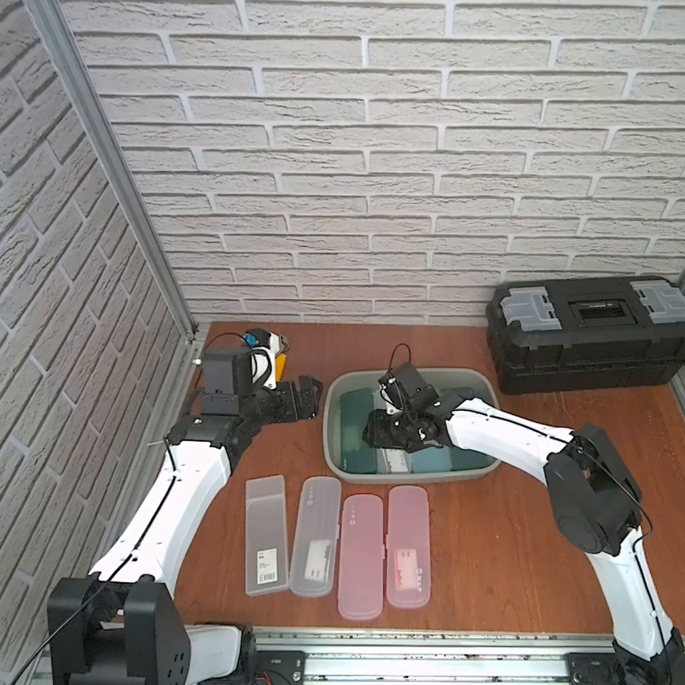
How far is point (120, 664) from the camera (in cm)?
42.1
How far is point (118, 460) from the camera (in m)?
0.978
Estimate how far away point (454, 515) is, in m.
0.931
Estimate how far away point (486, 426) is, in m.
0.659
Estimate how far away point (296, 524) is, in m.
0.901
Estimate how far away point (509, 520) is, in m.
0.923
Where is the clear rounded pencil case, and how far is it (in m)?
(316, 571), 0.845 m
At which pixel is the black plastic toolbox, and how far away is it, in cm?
(554, 337), 98.6 cm
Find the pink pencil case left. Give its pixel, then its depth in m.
(361, 581), 0.841 m
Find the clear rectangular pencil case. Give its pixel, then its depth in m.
(266, 549), 0.860 m
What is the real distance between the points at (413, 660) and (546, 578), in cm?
26.5
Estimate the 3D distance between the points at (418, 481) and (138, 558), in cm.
58.6
